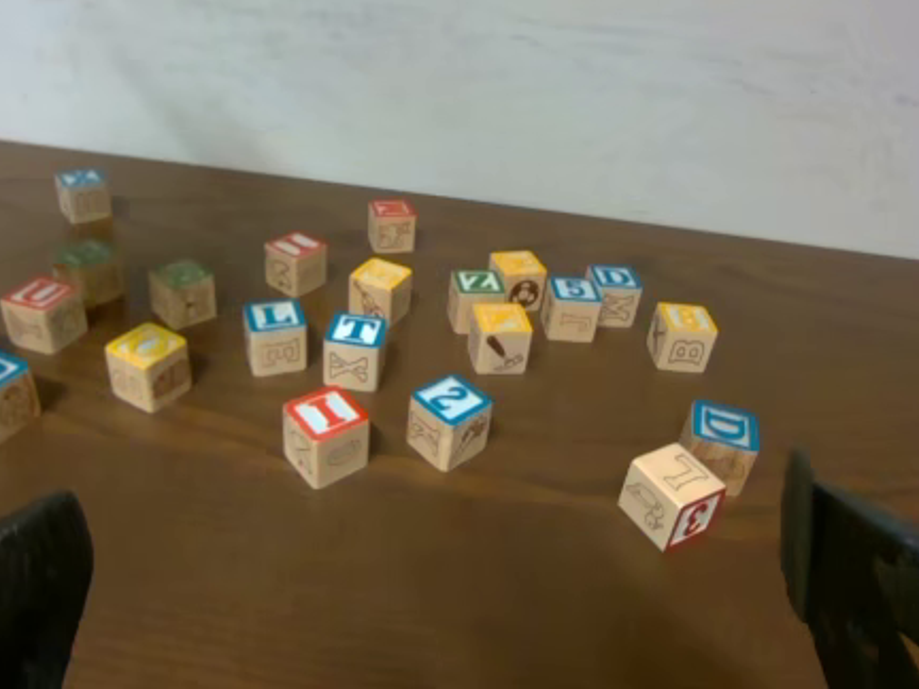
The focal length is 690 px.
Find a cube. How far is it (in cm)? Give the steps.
Position in the image: (671, 500)
Edge pixels: (635, 459), (706, 530)
Size in the image = sqrt((706 - 635)^2 + (530 - 459)^2) = 100 px
Physical size ≈ 4.5 cm
Depth = focal length * physical size / size in the image = 690 * 4.5 / 100 = 31.1 cm
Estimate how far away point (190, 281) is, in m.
0.409
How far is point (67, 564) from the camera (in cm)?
8.7
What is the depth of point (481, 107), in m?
0.578
